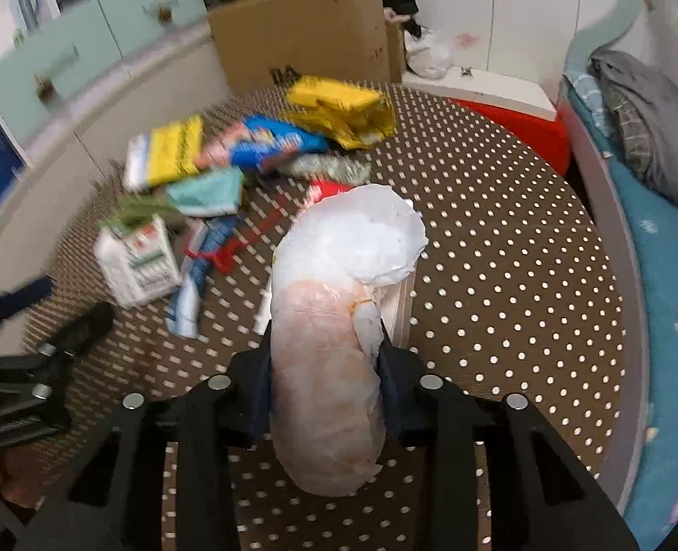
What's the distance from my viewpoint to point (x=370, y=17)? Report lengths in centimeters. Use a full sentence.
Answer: Measured from the camera, point (x=370, y=17) is 56.6 cm away.
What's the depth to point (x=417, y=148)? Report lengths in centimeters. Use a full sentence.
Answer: The range from the camera to point (x=417, y=148) is 22.5 cm.
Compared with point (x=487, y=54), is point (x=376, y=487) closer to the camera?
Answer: yes
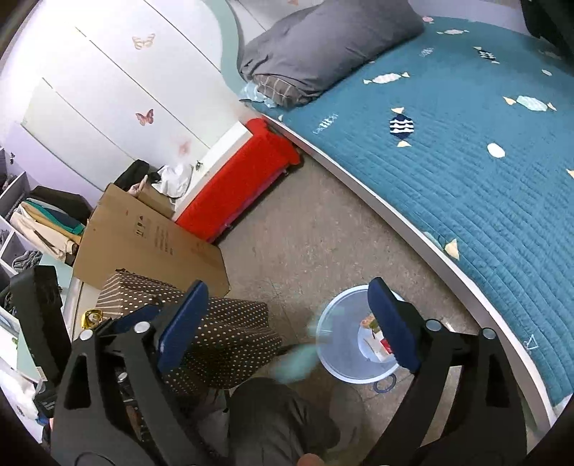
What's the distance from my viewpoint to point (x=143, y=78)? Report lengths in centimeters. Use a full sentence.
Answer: Measured from the camera, point (x=143, y=78) is 91.3 cm away.
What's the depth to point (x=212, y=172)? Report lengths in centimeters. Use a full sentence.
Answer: The range from the camera to point (x=212, y=172) is 117.0 cm.
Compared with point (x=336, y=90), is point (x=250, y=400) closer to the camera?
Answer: yes
